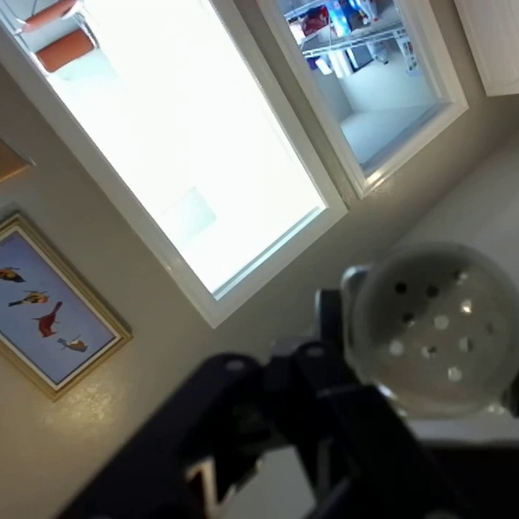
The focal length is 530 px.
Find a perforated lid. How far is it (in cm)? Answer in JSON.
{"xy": [438, 332], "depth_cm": 13.6}
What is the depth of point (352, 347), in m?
0.138
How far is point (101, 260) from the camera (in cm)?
209.6
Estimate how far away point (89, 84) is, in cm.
300.6
